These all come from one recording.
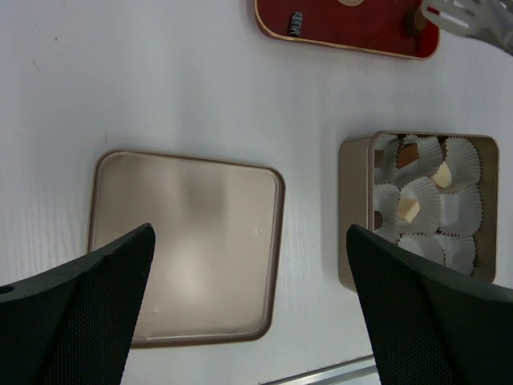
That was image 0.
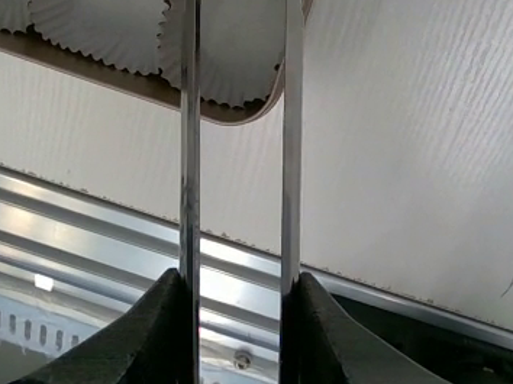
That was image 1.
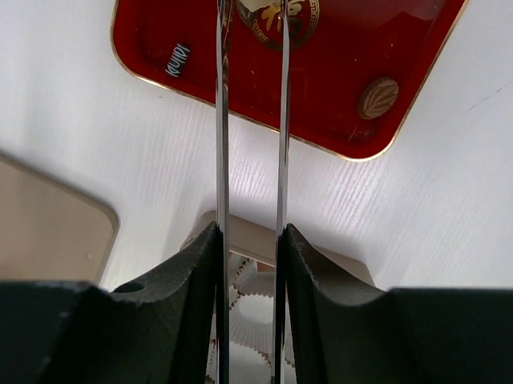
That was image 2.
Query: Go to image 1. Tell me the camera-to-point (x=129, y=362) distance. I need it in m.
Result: 0.085
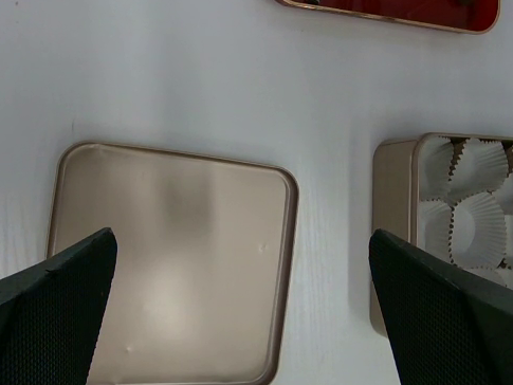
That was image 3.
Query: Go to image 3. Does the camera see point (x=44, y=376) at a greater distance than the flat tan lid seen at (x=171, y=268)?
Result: no
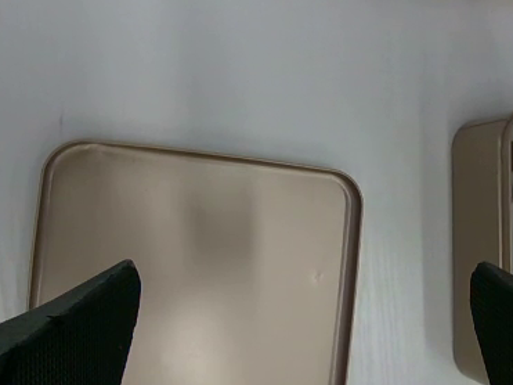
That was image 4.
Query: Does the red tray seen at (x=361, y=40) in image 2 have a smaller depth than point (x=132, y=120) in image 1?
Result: yes
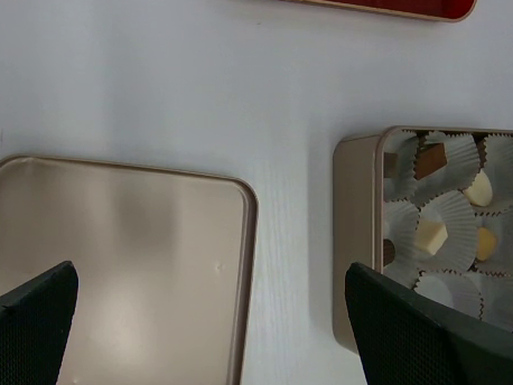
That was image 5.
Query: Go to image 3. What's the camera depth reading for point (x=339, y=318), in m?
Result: 0.370
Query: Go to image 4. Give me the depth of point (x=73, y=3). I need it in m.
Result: 0.314
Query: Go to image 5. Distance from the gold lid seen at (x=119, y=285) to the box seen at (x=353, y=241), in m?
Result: 0.180
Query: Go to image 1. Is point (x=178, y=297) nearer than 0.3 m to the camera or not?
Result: yes
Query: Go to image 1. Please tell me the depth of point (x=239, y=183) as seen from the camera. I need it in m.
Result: 0.307
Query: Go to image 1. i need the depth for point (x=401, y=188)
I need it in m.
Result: 0.292
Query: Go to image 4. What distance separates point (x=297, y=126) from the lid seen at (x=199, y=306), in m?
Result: 0.125
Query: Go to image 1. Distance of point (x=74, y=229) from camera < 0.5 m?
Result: yes
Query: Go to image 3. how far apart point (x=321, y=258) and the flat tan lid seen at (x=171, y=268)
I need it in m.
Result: 0.129
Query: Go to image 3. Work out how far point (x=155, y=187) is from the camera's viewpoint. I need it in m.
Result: 0.318
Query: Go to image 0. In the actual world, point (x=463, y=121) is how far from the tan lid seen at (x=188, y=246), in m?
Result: 0.399
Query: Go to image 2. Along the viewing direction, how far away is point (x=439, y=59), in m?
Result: 0.247
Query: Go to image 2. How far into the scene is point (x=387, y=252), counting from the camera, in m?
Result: 0.306
